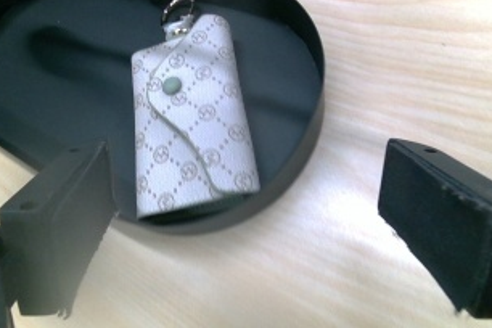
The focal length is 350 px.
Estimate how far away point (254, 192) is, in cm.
15.8
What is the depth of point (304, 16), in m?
0.179
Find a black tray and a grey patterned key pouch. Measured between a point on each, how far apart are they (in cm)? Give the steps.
Black tray: at (34, 82), depth ≈ 26.0 cm
Grey patterned key pouch: at (195, 161), depth ≈ 17.0 cm
Difference in the image plane ≈ 13.5 cm
Depth difference = 26.0 - 17.0 = 9.0 cm
Total distance = √(difference in the image plane² + depth difference²) = √(13.5² + 9.0²) = 16.2 cm
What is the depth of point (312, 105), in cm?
18.5
